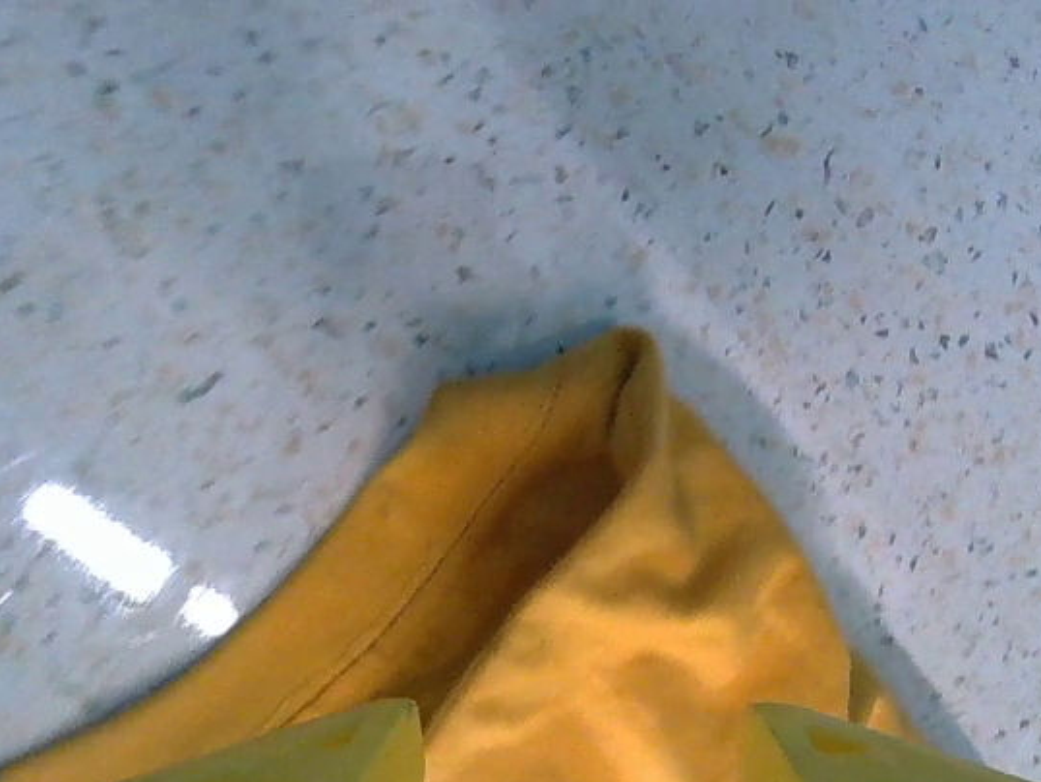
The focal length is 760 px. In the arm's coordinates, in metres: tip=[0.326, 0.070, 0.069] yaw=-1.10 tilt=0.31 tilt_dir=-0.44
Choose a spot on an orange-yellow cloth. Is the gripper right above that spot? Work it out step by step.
Orange-yellow cloth: pixel (564, 571)
Going straight down, the gripper lands at: (535, 622)
Error right in the picture ≈ 0.004 m
Error up in the picture ≈ 0.010 m
Picture right, in the arm's axes = (cos(yaw), sin(yaw)) = (cos(-1.10), sin(-1.10)) = (0.454, -0.891)
Picture up, in the arm's axes = (-sin(yaw), cos(yaw)) = (0.891, 0.454)
Move = error right × picture right + error up × picture up = 0.004 × (0.454, -0.891) + 0.010 × (0.891, 0.454) = (0.011, 0.001) m
Target = tip + move = (0.326, 0.070) + (0.011, 0.001) = (0.337, 0.071) m
Length of the move = √(0.011² + 0.001²) = 0.011 m
Lined up (within 0.02 m)? 0.011 < 0.02, so yes
